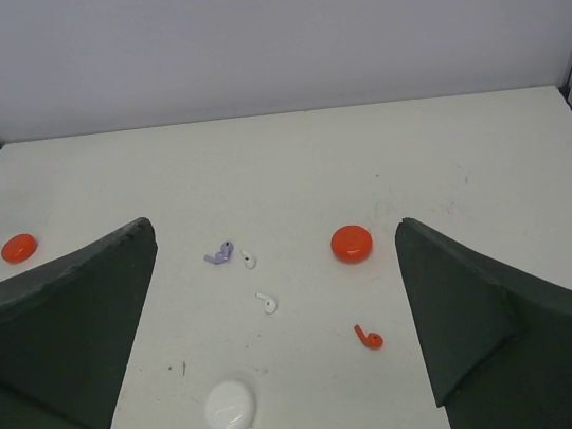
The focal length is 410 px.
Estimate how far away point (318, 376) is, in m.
0.40
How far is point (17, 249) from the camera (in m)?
0.62
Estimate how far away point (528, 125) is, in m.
0.59
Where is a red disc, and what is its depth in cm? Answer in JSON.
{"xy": [353, 240], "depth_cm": 48.4}
